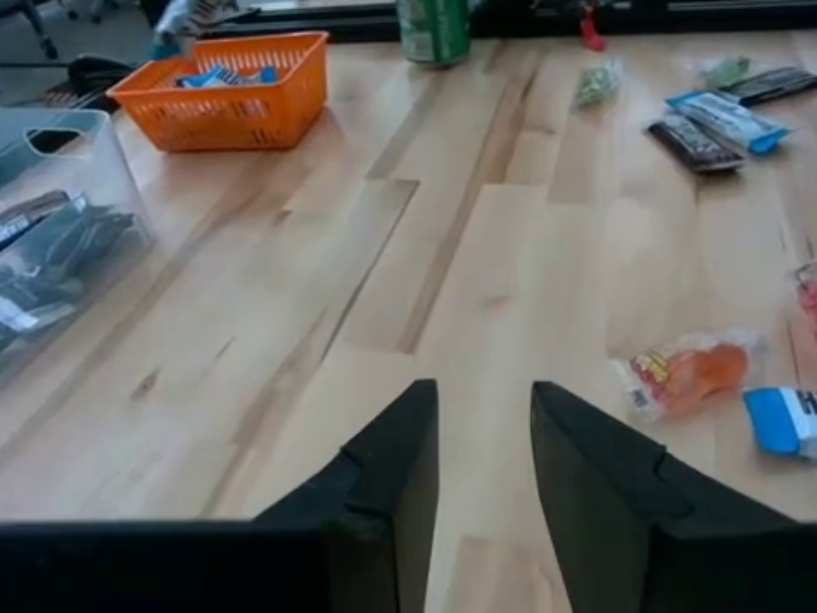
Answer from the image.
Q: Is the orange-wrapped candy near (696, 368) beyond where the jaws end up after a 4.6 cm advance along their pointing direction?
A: Yep.
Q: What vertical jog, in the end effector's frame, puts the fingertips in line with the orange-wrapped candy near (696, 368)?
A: 4.5 cm down.
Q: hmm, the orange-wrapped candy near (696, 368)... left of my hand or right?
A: Right.
